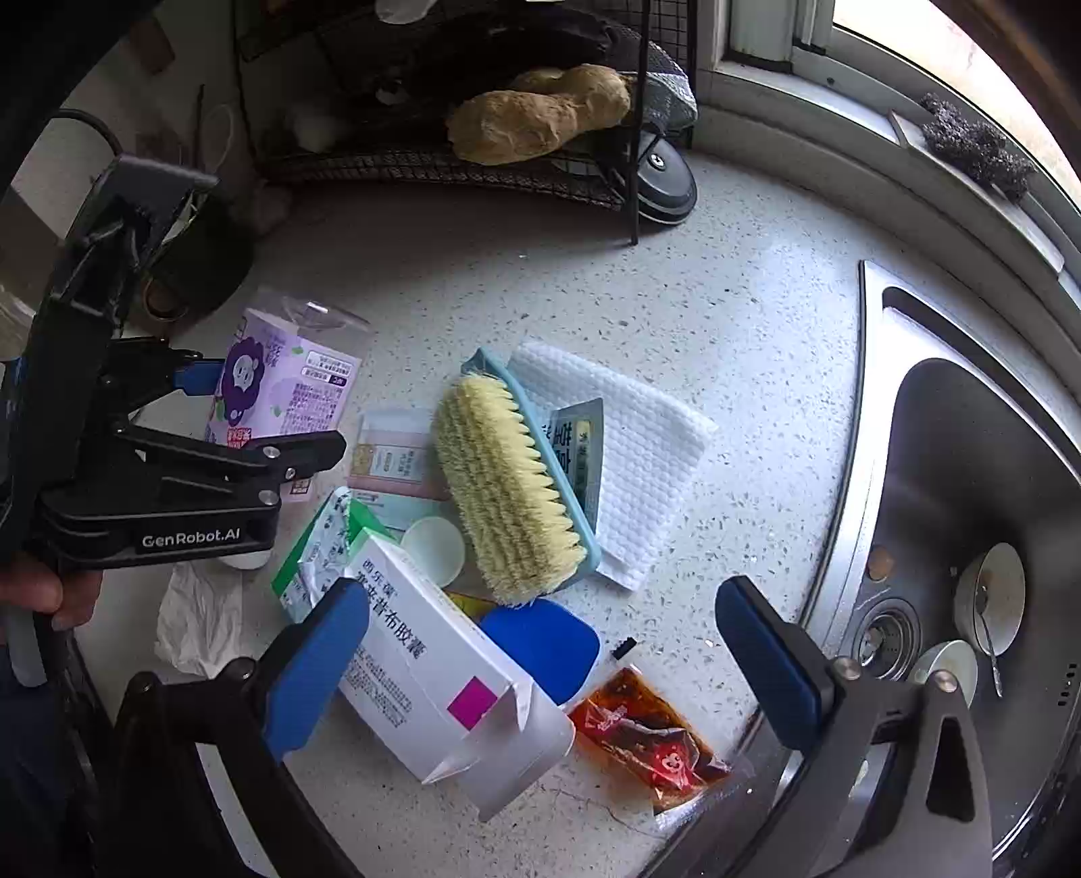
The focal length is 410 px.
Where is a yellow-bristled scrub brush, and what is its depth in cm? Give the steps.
Position in the image: (507, 487)
Edge pixels: (454, 503), (551, 452)
Size in pixels = √((551 − 454)² + (503 − 452)²) = 110 px
Real size ≈ 4.2 cm
Depth = focal length × real size / size in pixels = 410 × 4.2 / 110 = 15.7 cm
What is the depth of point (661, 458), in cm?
16.5
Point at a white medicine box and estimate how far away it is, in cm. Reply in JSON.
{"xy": [433, 676], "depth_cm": 11.7}
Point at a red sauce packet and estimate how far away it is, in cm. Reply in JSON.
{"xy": [649, 743], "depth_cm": 12.6}
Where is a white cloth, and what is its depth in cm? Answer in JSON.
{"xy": [642, 460], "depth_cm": 16.5}
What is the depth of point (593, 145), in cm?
18.5
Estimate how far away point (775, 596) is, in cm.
14.9
